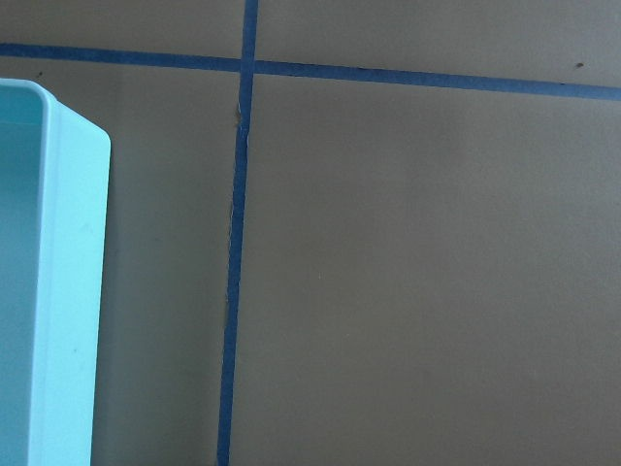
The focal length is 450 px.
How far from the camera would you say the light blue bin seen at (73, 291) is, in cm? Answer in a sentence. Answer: Its depth is about 29.5 centimetres.
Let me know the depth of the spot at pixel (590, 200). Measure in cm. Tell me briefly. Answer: Roughly 36.3 centimetres from the viewpoint.
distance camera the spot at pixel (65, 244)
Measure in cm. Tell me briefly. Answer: About 27.8 centimetres.
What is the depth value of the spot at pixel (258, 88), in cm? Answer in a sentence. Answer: Its depth is about 35.3 centimetres.
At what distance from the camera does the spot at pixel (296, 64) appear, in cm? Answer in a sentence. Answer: The depth is 35.3 centimetres.
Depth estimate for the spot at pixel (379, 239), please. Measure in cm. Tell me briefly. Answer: Estimated at 36.0 centimetres.
